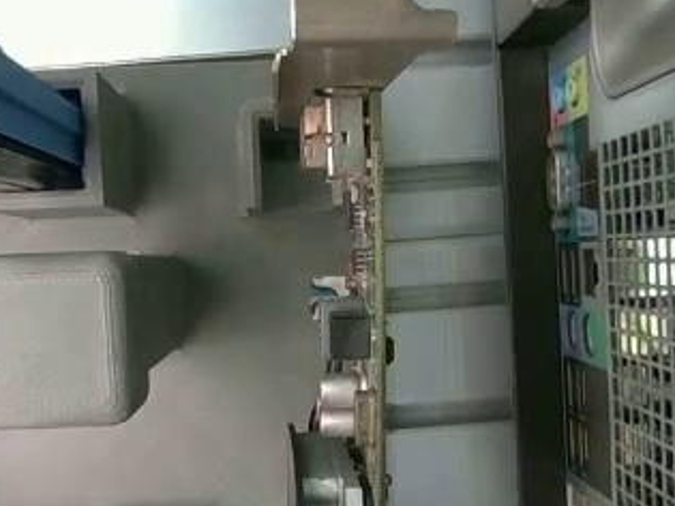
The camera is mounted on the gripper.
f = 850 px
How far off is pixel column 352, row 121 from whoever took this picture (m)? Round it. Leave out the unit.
0.16
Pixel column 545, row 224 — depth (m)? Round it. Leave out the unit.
0.27
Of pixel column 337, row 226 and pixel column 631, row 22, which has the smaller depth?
pixel column 631, row 22
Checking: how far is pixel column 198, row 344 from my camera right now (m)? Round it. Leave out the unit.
0.28
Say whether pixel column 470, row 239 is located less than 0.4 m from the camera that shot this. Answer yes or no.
Yes.
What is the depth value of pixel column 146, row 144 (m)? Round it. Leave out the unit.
0.28
